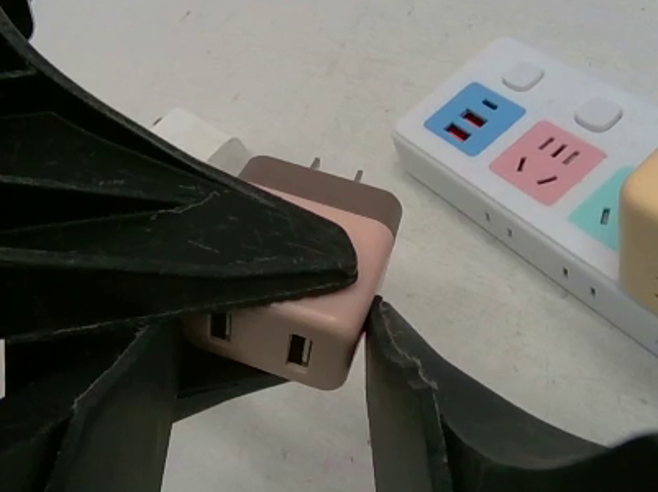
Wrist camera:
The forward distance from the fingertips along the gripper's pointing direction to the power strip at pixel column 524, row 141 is 5.0 inches.
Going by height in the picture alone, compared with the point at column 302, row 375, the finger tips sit higher.
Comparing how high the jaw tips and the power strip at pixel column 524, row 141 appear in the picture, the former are lower.
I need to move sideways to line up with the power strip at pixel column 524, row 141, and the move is 4.0 inches right.
